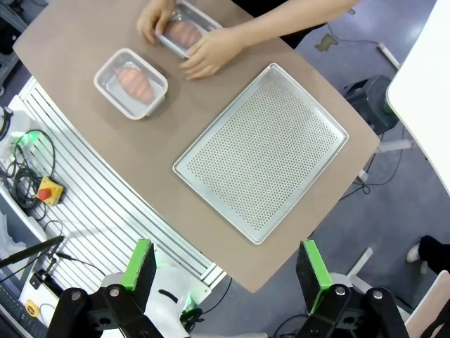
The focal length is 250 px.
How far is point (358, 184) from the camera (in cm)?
158.6
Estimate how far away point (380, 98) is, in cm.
117.0
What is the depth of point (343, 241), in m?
1.582
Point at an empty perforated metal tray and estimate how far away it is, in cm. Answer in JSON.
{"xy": [261, 149], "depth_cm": 66.3}
